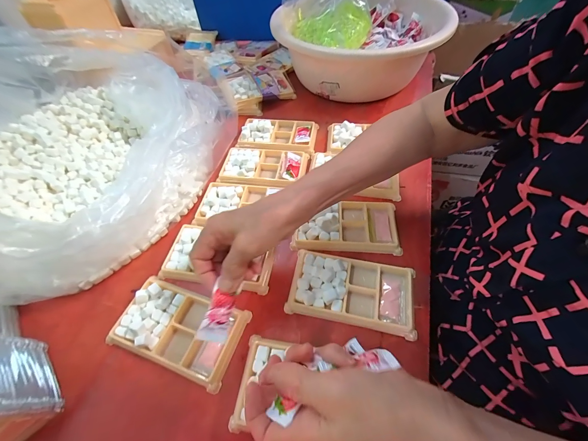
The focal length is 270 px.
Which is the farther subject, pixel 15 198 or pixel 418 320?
pixel 15 198

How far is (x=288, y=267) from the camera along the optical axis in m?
0.333

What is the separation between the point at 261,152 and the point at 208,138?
0.287ft

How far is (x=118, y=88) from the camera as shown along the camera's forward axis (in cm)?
47.0

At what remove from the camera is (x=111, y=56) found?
490mm

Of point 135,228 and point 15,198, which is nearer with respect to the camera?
point 135,228

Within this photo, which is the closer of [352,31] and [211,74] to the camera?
[352,31]

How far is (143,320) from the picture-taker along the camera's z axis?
288 millimetres

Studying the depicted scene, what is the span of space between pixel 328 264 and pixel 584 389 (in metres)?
0.216

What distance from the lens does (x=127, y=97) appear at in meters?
0.458

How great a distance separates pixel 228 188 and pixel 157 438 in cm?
29.2

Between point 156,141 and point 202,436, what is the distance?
354 millimetres

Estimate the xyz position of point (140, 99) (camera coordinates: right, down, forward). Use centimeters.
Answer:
(-26.0, -20.5, 45.2)

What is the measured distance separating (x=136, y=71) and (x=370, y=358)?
1.923 ft

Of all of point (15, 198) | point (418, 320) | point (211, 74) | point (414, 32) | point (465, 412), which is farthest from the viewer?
point (211, 74)

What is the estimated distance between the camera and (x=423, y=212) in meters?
0.367

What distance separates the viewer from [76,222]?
271mm

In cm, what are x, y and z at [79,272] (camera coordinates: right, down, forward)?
(-23.2, 5.7, 28.9)

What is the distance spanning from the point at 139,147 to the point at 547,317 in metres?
0.465

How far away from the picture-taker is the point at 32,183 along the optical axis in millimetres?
386

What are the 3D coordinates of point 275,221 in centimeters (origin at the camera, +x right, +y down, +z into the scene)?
(-1.7, 0.1, 23.8)

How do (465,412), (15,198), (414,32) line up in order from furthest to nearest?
1. (414,32)
2. (15,198)
3. (465,412)

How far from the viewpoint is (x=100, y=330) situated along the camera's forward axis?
0.296m
